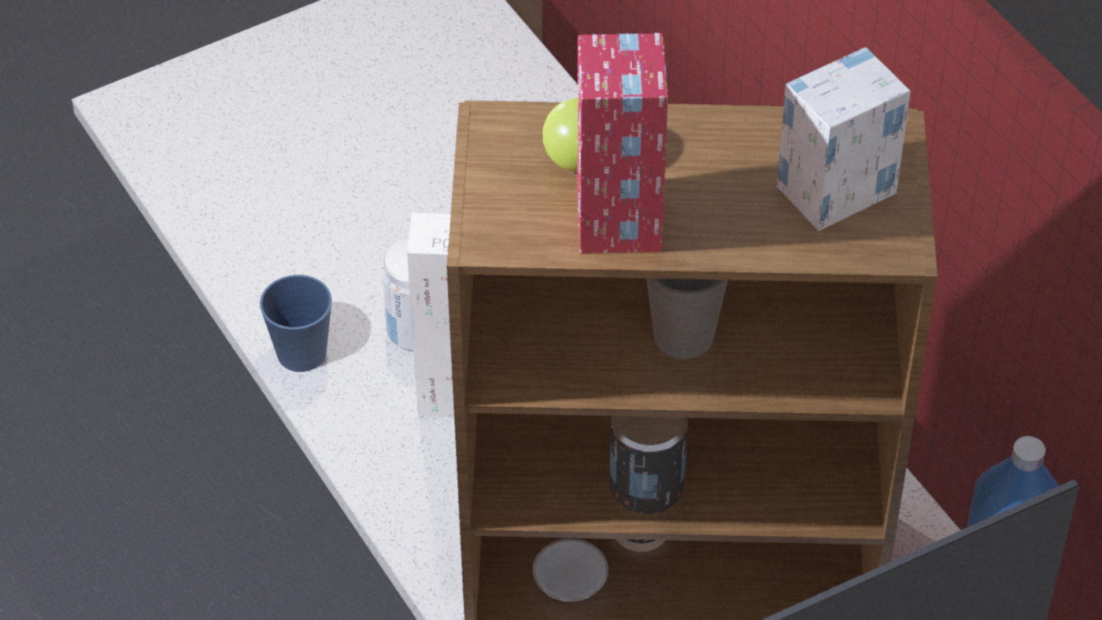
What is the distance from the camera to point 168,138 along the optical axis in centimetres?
326.1

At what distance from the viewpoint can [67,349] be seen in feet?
12.743

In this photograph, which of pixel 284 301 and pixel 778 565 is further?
pixel 284 301

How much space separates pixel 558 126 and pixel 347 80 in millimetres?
1006

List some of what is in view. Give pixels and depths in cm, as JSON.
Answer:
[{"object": "box", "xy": [621, 142], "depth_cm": 223.2}, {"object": "bowl", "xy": [570, 570], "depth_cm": 282.4}]

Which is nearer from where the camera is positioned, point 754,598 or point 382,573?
point 754,598

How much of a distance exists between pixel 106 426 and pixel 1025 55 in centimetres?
164.7

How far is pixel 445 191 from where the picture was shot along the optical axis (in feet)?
10.505

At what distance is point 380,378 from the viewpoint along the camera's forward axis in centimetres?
301.4

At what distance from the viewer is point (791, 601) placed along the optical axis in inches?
110.33

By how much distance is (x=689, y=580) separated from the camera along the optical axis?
111.04 inches

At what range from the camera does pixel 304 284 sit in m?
3.002

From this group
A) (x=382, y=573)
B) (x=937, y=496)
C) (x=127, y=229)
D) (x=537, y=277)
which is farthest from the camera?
(x=127, y=229)

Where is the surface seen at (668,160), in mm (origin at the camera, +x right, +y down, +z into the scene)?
(106, -135, 2410)

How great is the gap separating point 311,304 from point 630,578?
1.640 feet

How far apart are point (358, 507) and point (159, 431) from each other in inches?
37.59

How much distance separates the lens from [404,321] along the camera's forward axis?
2.997 metres

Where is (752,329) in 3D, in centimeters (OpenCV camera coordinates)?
(19.2, 1.8, 253.5)
